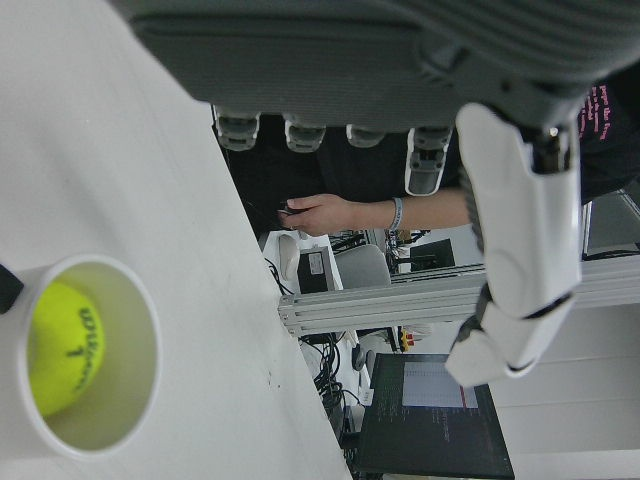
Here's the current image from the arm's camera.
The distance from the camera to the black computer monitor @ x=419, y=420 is 111.8cm.
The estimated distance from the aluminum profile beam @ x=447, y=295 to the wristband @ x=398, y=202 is 28.9cm.
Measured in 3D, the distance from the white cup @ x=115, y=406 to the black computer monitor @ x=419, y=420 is 100.2cm.
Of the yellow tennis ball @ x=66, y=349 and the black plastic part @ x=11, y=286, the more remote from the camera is the yellow tennis ball.
